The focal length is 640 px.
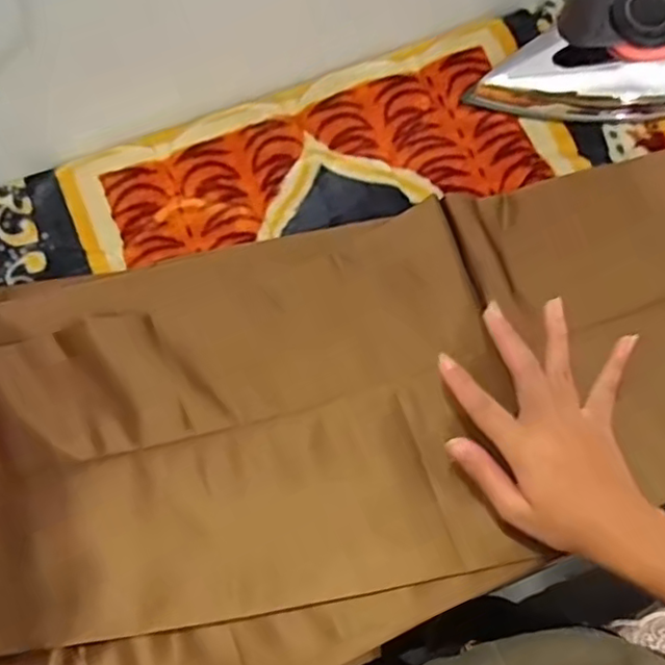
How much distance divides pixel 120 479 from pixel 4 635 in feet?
0.36

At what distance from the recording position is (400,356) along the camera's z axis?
1.407 ft

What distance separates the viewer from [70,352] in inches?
17.39

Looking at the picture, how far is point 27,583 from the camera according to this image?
1.225 feet

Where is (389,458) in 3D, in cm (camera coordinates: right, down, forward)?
(3.7, 8.2, 40.2)

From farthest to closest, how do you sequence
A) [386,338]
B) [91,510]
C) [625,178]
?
[625,178] > [386,338] > [91,510]

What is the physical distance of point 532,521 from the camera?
34.1 centimetres

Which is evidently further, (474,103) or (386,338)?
(474,103)

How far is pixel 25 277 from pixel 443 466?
324mm

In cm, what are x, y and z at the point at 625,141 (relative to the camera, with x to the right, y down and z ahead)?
(22.1, -14.0, 49.3)

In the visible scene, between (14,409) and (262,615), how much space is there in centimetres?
21.0

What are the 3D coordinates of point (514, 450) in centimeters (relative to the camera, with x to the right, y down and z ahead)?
(10.2, 6.6, 34.4)

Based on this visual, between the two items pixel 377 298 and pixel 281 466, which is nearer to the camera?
pixel 281 466

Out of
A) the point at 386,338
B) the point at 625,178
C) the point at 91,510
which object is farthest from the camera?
the point at 625,178

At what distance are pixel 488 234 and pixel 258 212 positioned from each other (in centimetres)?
16.8

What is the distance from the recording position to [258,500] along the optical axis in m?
0.40

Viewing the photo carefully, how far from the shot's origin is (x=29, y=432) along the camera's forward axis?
16.56 inches

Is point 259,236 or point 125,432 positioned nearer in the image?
point 125,432

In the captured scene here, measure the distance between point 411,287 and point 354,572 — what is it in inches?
7.68

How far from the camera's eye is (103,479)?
15.87 inches

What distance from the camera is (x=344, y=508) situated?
392 millimetres

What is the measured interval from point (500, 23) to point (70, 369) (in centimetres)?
42.2

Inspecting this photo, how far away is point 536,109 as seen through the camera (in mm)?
512
